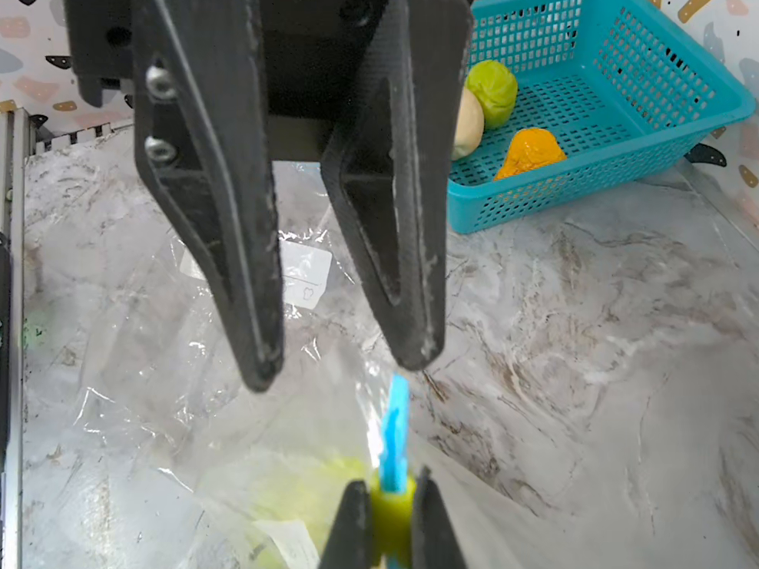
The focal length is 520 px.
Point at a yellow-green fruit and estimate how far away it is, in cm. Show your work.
Location: (492, 84)
Opposite edges: (481, 62), (508, 118)
Size in the image = sqrt((508 - 481)**2 + (118 - 62)**2) = 62 px
Actual size ~ 6.9 cm
Depth = focal length * actual size / size in the image = 520 * 6.9 / 62 = 57.9 cm
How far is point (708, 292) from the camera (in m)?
0.507
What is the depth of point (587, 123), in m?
0.643
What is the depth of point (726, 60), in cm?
55.7
